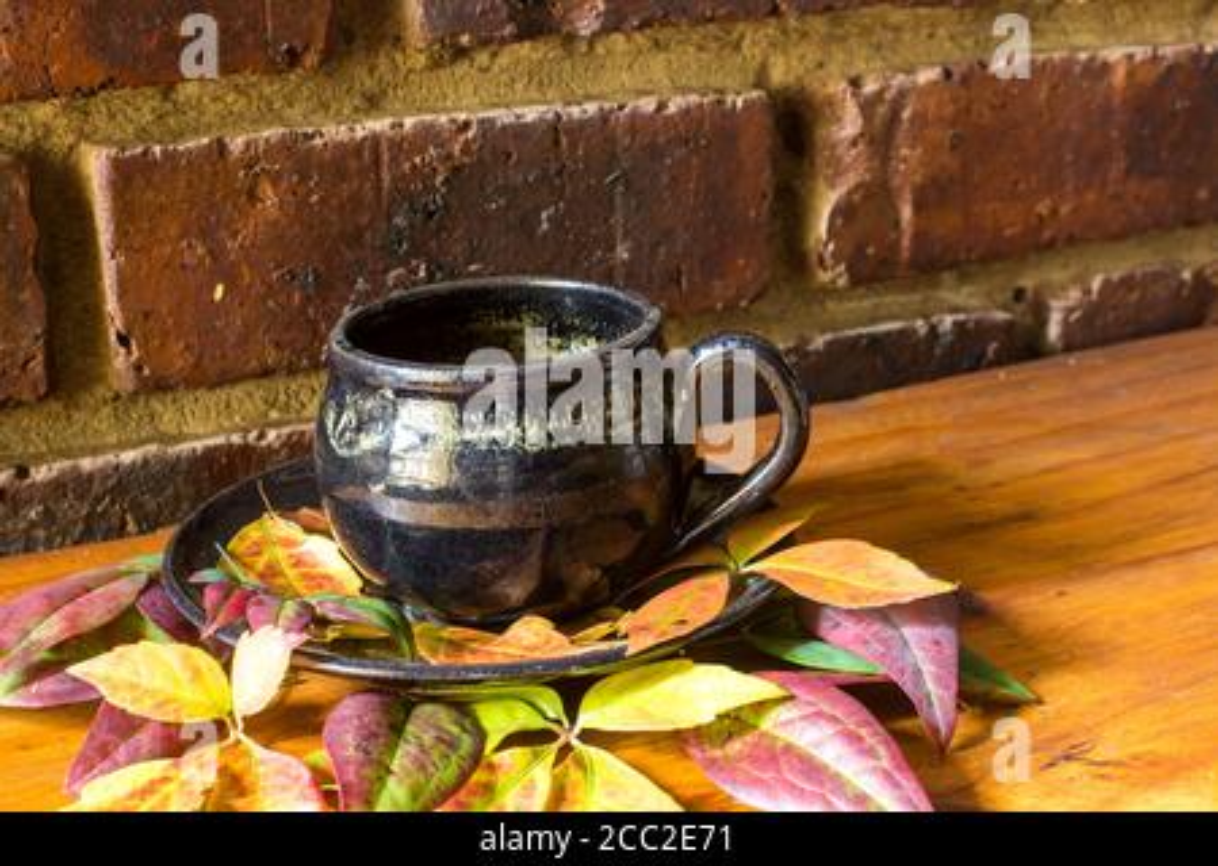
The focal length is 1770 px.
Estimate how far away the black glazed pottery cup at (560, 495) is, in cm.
54.4
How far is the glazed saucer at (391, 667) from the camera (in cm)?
54.2
